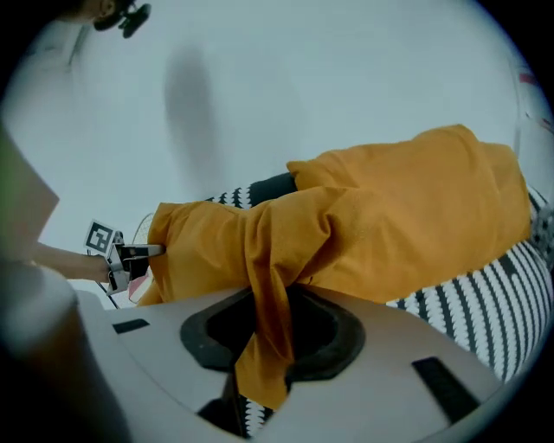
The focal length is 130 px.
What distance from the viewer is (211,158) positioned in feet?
1.44

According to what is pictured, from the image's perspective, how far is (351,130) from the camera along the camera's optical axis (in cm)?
31.0

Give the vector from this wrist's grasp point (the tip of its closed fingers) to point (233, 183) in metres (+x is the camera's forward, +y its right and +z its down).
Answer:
(0.376, -0.154, -0.183)

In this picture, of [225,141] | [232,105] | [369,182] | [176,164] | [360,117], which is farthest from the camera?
[176,164]

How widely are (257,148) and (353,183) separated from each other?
0.32 metres

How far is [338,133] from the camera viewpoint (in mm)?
325

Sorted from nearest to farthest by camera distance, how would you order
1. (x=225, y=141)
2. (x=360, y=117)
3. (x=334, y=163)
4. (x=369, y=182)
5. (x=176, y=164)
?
1. (x=369, y=182)
2. (x=334, y=163)
3. (x=360, y=117)
4. (x=225, y=141)
5. (x=176, y=164)

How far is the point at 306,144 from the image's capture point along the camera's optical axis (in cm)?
36.1

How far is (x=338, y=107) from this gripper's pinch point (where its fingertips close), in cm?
44.6

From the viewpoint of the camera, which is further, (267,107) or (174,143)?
(174,143)

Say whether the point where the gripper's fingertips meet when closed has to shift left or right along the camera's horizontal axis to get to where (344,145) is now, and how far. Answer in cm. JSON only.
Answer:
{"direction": "right", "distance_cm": 21.5}

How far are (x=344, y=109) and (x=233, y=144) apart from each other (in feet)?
1.19

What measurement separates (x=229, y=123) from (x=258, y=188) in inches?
9.35

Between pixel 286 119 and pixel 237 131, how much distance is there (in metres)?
0.16

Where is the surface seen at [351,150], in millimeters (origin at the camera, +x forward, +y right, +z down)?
(243, 164, -145)

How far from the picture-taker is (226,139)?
15.43 inches

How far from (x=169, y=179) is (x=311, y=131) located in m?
0.65

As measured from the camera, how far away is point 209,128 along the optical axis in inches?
14.77

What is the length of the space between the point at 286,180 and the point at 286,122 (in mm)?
176

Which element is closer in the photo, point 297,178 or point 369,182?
point 369,182

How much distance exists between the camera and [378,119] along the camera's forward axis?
27.0 centimetres

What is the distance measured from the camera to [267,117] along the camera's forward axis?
13.20 inches

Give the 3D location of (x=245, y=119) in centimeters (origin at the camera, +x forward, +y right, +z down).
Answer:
(34.7, -9.2, -30.5)

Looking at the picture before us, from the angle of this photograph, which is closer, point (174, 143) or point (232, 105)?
point (232, 105)

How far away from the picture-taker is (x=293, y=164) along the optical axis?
0.32 metres

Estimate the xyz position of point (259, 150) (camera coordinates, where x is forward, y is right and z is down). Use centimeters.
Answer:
(39.6, -5.2, -21.9)
